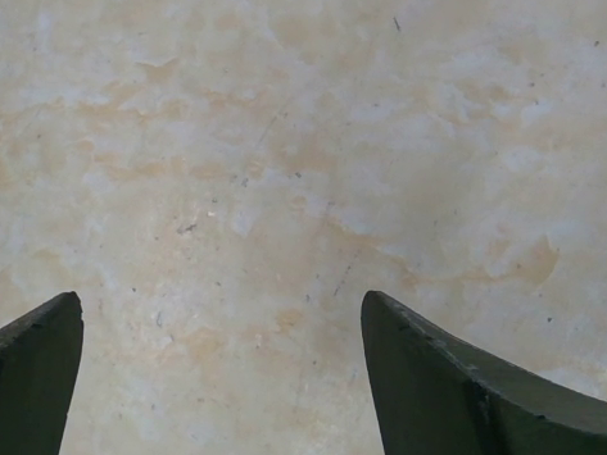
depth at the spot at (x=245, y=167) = 28.6 centimeters
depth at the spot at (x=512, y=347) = 24.5 centimeters
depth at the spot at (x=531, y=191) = 24.8 centimeters
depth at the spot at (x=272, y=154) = 28.2 centimeters
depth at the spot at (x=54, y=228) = 31.7 centimeters
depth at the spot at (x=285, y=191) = 27.9 centimeters
